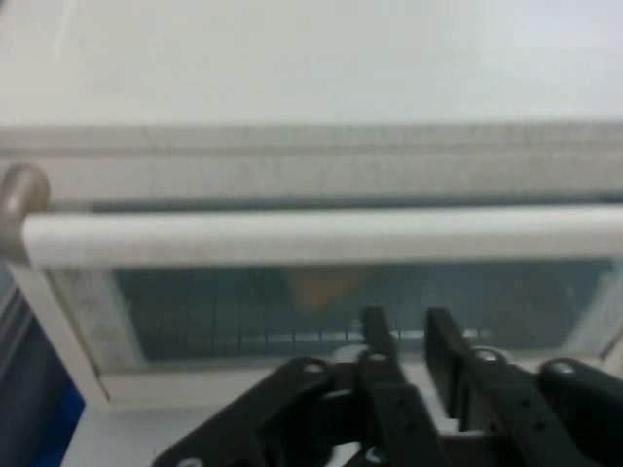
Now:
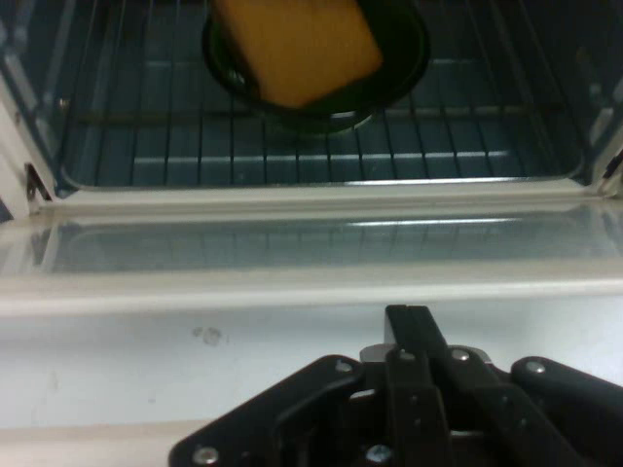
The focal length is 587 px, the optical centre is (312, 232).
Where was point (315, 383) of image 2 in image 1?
on the gripper
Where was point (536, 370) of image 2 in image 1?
on the gripper
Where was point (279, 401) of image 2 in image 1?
on the gripper
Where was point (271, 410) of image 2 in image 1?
on the gripper
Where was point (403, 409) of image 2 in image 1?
on the gripper
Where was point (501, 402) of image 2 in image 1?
on the gripper
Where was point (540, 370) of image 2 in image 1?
on the gripper
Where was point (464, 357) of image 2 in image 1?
on the gripper
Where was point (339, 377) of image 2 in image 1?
on the gripper
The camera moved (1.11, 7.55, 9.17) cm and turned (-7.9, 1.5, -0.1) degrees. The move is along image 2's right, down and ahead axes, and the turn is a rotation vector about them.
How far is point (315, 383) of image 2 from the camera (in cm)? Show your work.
In image 1: it moves with the camera, so can't triangulate
Estimated depth: about 12.7 cm
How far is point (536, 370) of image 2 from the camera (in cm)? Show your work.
In image 1: it moves with the camera, so can't triangulate
Estimated depth: about 13.5 cm
